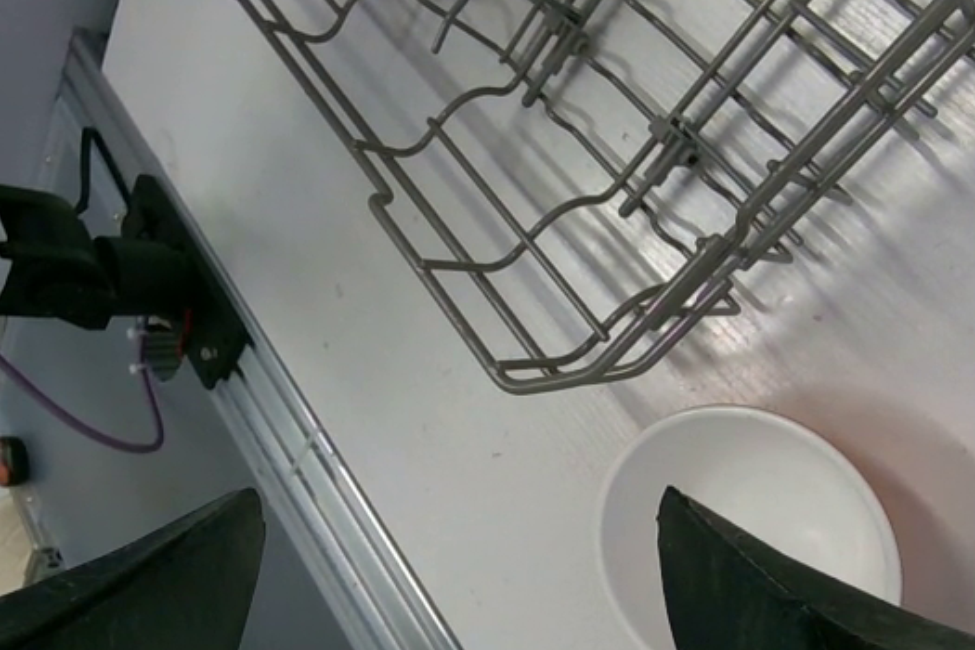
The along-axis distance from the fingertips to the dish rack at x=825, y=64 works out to 8 inches.
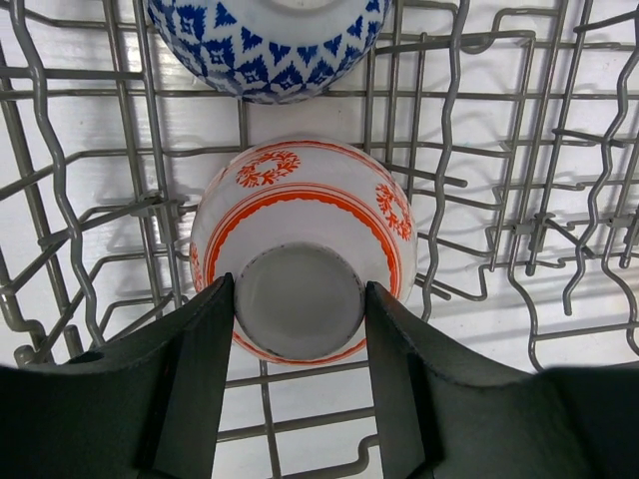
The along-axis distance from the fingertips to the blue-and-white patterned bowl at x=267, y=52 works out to 3 inches.
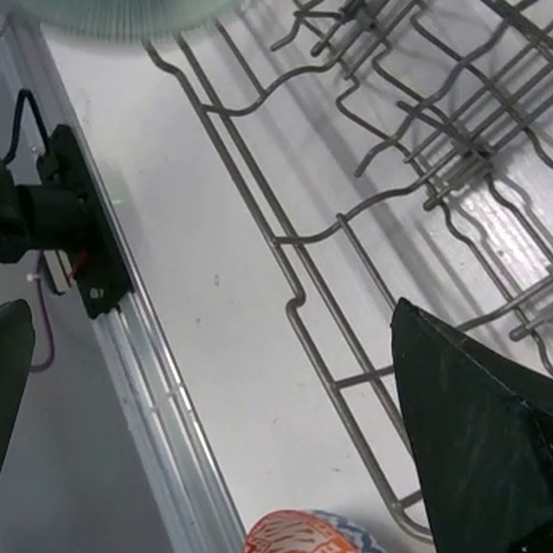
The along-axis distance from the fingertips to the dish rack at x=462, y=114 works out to 8 inches.
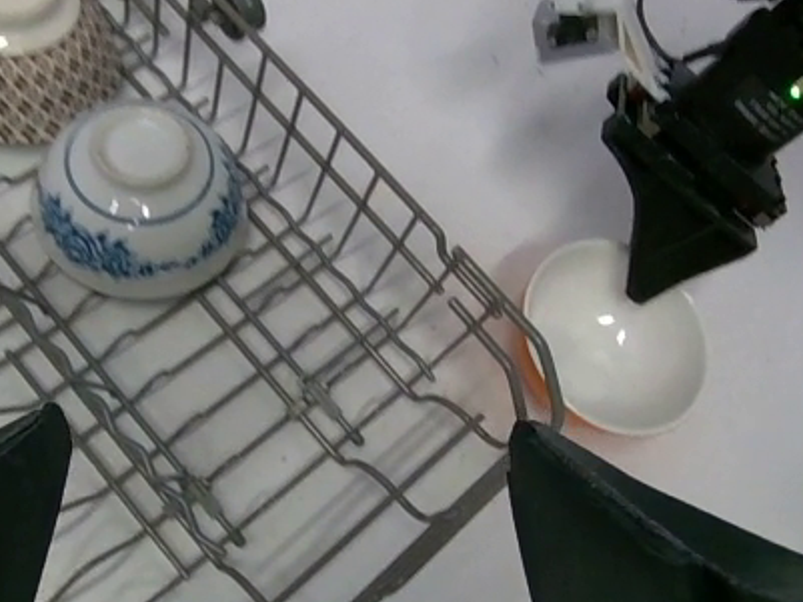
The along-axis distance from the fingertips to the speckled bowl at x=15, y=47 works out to 11 inches.
